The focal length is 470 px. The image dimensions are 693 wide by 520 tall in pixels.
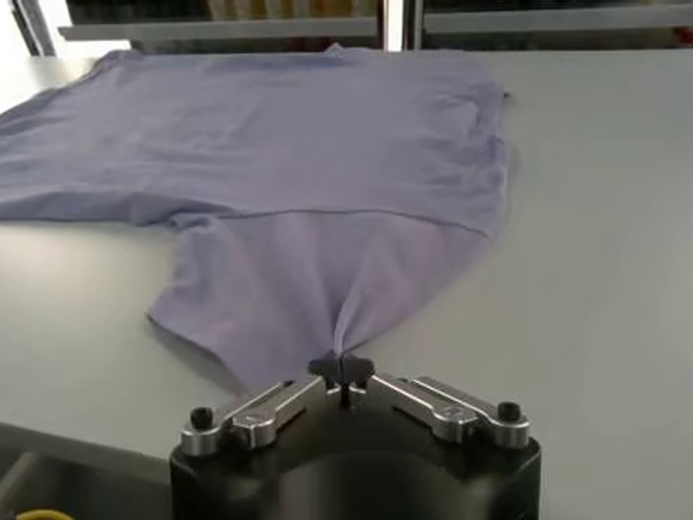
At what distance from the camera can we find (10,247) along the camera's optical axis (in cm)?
34.7

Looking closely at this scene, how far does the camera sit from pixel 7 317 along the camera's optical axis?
292 mm

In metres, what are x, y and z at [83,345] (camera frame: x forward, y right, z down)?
(0.270, -0.156, 0.051)

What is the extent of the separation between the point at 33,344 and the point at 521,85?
0.51 m

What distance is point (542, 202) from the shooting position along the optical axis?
355mm

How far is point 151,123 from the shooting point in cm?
50.6

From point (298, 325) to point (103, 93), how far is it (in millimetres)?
499

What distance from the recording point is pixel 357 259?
29.9 centimetres

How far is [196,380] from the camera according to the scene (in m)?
0.25

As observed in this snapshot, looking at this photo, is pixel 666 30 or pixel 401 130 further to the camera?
pixel 666 30

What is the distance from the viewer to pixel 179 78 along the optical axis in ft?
2.01

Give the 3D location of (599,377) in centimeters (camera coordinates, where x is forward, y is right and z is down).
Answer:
(23.8, 12.6, 5.9)

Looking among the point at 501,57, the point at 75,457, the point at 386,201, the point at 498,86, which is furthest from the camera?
the point at 501,57

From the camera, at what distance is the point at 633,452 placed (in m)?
0.21

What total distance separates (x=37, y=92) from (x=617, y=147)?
0.70m

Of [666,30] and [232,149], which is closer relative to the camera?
[232,149]

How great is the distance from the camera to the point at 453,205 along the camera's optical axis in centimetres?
35.0

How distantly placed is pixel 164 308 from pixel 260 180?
0.514ft

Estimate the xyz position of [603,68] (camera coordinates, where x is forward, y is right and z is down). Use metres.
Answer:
(0.539, 0.290, -0.216)

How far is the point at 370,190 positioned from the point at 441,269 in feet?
0.34

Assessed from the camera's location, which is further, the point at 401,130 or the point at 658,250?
the point at 401,130

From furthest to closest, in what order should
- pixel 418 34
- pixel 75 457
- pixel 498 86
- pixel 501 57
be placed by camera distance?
pixel 418 34
pixel 501 57
pixel 498 86
pixel 75 457

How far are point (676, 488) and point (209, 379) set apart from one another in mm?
218
